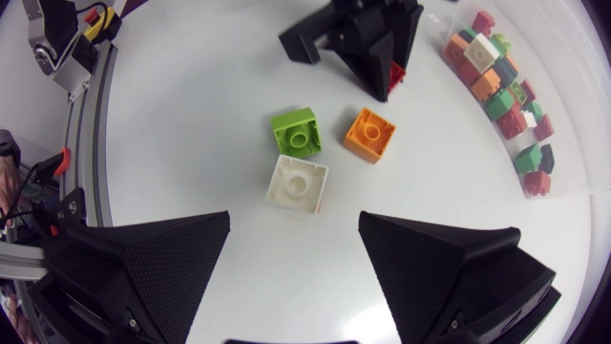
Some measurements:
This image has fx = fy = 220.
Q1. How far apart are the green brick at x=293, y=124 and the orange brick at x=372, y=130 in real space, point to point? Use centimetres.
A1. about 6.4 centimetres

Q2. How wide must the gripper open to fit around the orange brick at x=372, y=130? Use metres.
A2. about 0.033 metres

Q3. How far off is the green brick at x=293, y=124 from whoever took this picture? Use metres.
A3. about 0.151 metres

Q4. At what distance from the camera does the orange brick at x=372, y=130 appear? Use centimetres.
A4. about 16.5 centimetres

